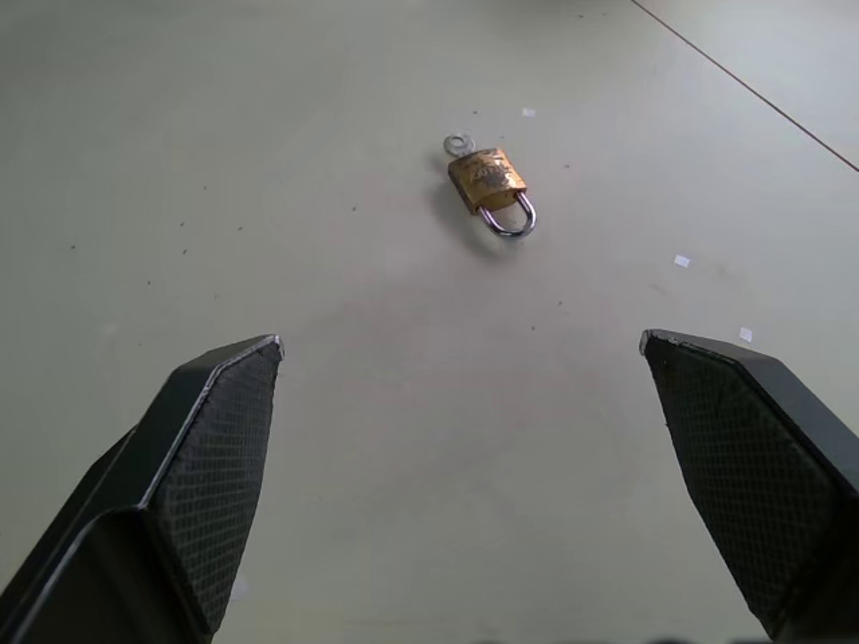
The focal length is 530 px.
The distance between the lens and the padlock located at (487,181) is 202mm.
To fit around the padlock located at (487,181), the fingers should spread 24mm.
